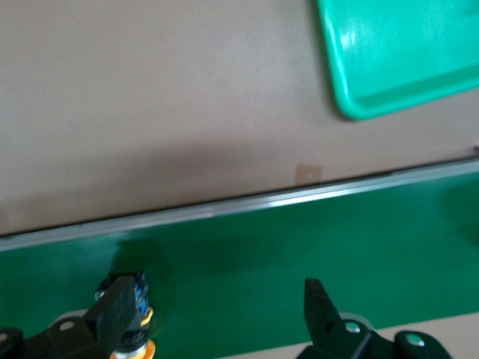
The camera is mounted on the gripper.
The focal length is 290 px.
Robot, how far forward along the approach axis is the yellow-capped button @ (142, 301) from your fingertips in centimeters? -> approximately 8.0 centimetres
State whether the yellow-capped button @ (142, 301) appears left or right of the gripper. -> left
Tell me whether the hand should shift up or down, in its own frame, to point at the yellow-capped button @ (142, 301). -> down
